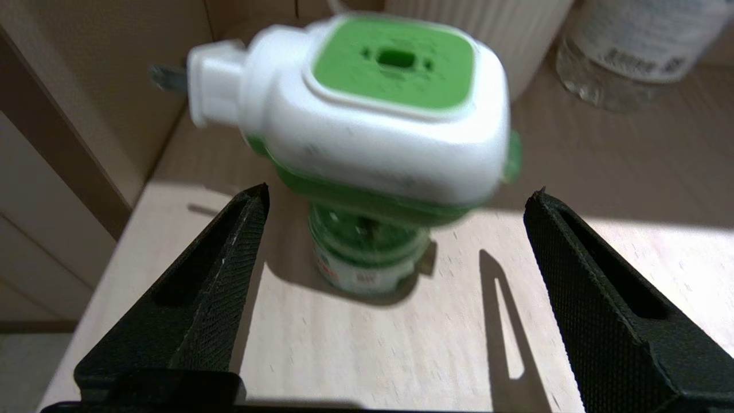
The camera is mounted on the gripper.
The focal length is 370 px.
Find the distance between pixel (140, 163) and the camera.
As far as I can tell, pixel (140, 163) is 15.6 cm from the camera.
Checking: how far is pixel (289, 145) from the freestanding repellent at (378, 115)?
Straight-line distance, pixel (289, 145) to the freestanding repellent at (378, 115): 2.1 cm.
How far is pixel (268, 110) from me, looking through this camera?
Along the camera's viewing axis, pixel (268, 110) is 8.4 cm out.
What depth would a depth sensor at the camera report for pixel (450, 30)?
The z-distance from the camera to pixel (450, 30) is 9.6 cm.
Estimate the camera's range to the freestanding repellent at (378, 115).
Seen from the camera, the freestanding repellent at (378, 115) lies at a depth of 7.7 cm.
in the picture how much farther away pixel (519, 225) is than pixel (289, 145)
The depth gap between pixel (289, 145) and the farther pixel (519, 225) is 8.7 cm.
